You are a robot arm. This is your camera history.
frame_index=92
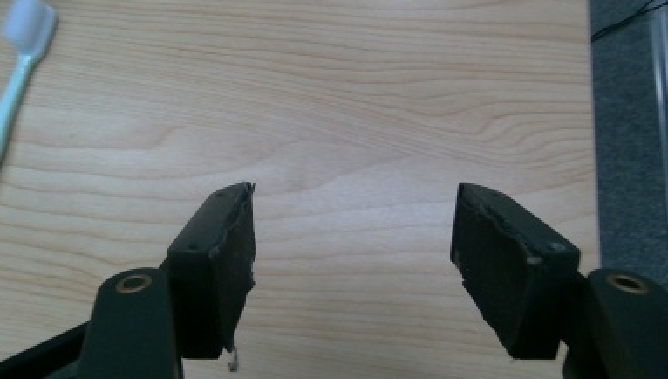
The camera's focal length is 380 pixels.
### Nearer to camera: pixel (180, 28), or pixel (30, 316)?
pixel (30, 316)

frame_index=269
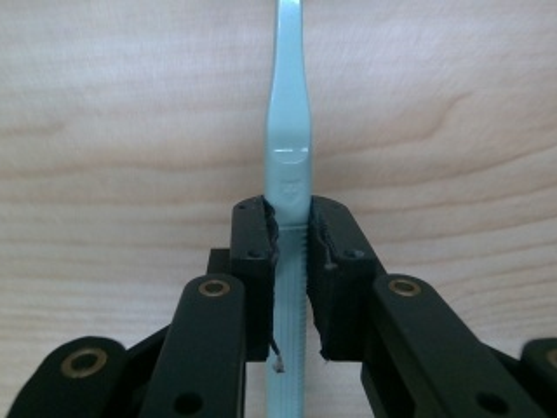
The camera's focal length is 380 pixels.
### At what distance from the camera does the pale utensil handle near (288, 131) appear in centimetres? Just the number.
9.0

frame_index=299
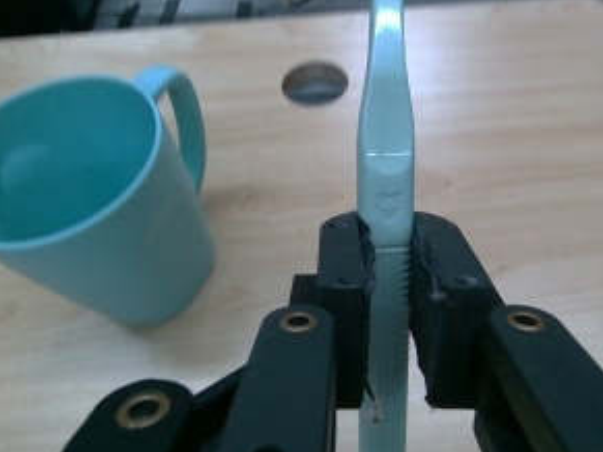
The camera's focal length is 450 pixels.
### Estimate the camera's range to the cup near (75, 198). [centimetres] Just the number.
24.1

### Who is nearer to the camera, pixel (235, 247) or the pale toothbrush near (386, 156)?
pale toothbrush near (386, 156)

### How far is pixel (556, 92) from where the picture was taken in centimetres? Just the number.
30.4

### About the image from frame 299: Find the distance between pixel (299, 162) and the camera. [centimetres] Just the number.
29.8

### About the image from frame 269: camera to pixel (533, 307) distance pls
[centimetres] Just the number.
13.7

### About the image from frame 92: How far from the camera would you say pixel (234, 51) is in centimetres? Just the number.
18.8

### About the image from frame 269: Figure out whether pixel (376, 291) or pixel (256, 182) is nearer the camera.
pixel (376, 291)

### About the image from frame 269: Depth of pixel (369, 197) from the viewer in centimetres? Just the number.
13.0

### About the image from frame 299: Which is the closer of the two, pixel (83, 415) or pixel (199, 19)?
pixel (83, 415)

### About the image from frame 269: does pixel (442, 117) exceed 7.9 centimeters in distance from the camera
yes

